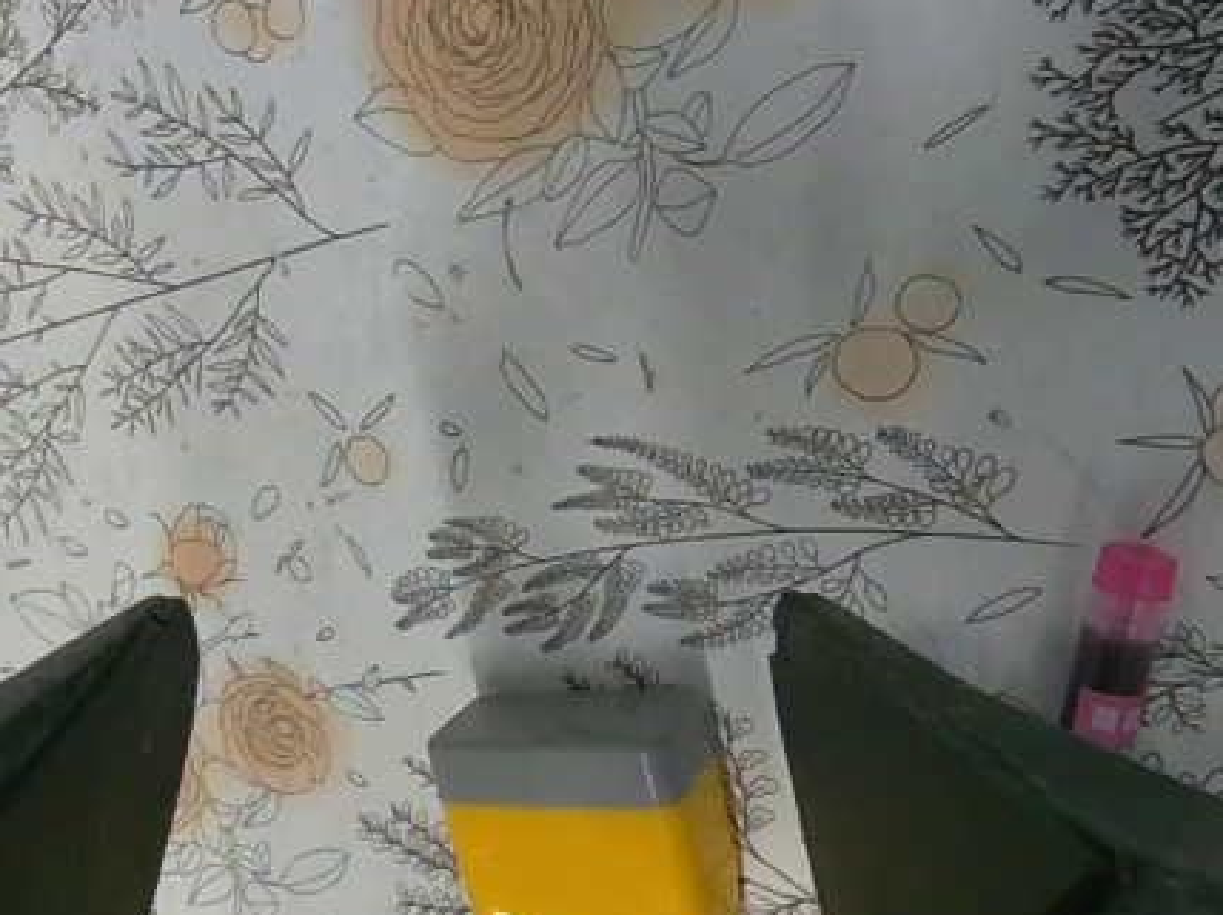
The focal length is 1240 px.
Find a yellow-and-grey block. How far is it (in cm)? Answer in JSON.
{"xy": [580, 782], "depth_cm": 18.9}
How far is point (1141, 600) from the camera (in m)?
0.158
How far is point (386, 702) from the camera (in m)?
0.231
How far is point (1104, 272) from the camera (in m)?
0.157
